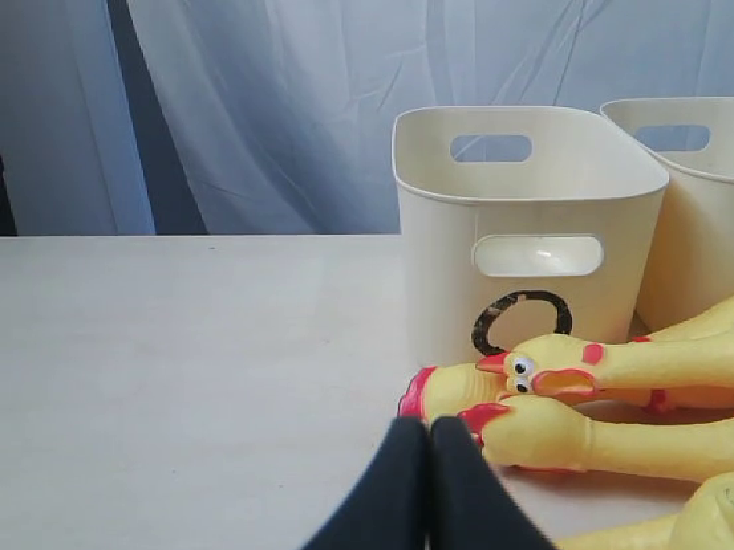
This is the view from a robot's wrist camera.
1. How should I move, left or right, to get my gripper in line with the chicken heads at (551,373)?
right
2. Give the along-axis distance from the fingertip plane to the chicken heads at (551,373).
0.216 m
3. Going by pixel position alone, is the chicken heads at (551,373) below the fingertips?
no
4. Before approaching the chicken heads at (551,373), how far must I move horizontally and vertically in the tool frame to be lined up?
0.068 m to the right, 0.096 m down
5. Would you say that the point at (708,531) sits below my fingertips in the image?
yes
